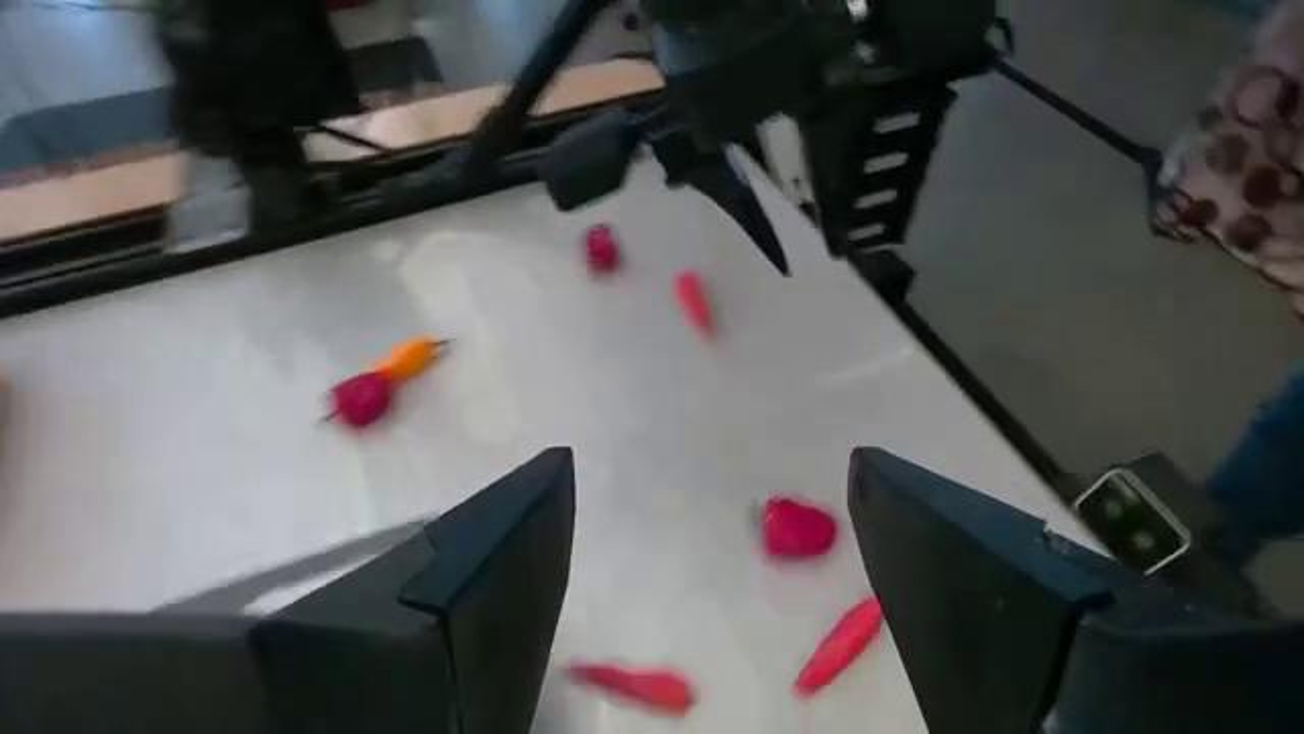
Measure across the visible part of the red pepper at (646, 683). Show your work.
True size ≈ 4.6 cm
Endpoints: (595, 665), (694, 701)
Size in the image = √((694 - 595)² + (701 - 665)²) = 105 px
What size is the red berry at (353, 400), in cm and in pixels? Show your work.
True size ≈ 3.1 cm
Endpoints: (333, 400), (390, 400)
Size in the image = 390 - 333 = 57 px
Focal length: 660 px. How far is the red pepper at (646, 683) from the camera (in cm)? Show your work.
Depth = focal length · true size / size in the image = 660 · 4.6 / 105 = 28.9 cm
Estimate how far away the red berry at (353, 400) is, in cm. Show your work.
Depth = focal length · true size / size in the image = 660 · 3.1 / 57 = 35.9 cm
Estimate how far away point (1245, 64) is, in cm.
162.8
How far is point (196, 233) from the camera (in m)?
0.486
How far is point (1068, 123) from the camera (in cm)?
219.8
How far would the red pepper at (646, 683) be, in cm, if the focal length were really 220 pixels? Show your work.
Depth = focal length · true size / size in the image = 220 · 4.6 / 105 = 9.6 cm
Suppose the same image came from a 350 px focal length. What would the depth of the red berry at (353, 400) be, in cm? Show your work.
Depth = focal length · true size / size in the image = 350 · 3.1 / 57 = 19.0 cm
